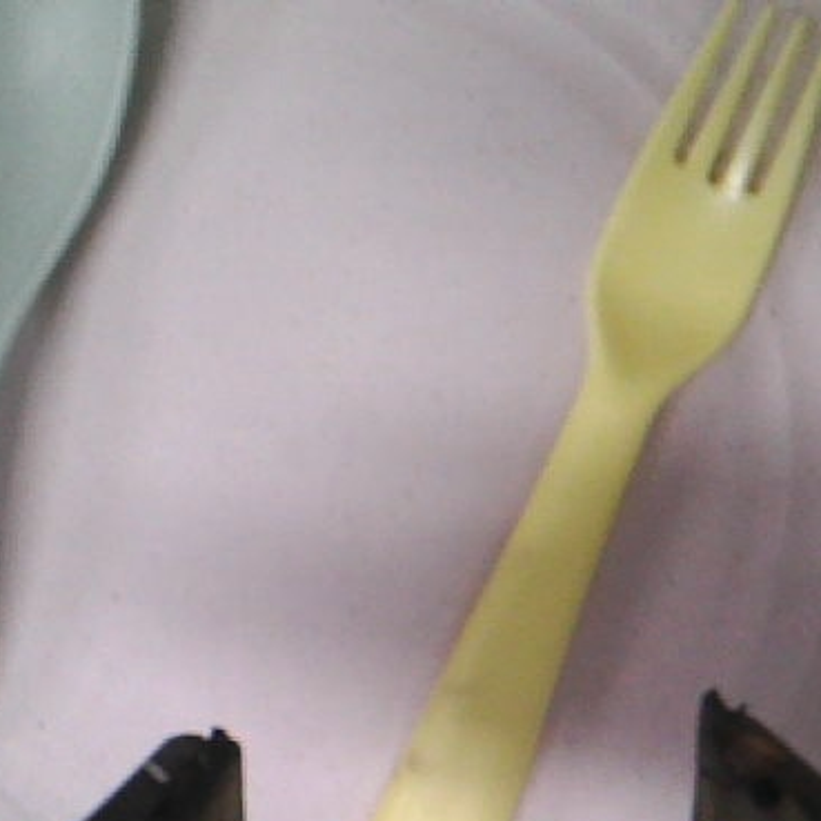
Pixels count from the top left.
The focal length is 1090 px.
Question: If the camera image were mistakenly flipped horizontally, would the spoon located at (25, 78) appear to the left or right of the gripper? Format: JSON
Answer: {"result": "right"}

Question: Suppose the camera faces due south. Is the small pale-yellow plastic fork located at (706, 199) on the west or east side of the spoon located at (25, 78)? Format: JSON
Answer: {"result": "west"}

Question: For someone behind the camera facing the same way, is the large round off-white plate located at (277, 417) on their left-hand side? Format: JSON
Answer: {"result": "yes"}

